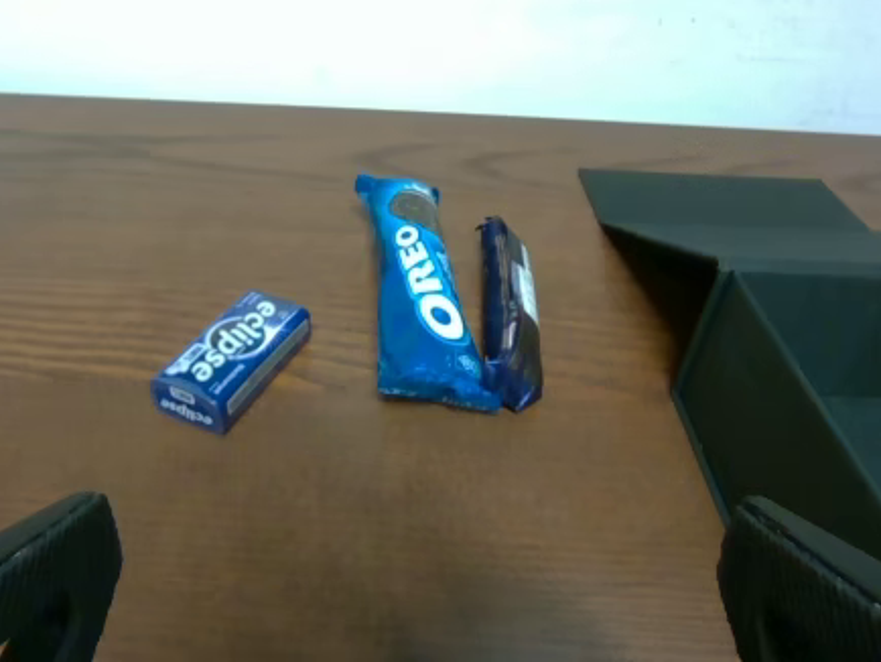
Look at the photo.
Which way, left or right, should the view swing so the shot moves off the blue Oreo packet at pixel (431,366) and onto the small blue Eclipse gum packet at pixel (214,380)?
Left.
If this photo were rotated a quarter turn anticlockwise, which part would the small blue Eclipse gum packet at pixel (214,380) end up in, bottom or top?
Bottom.
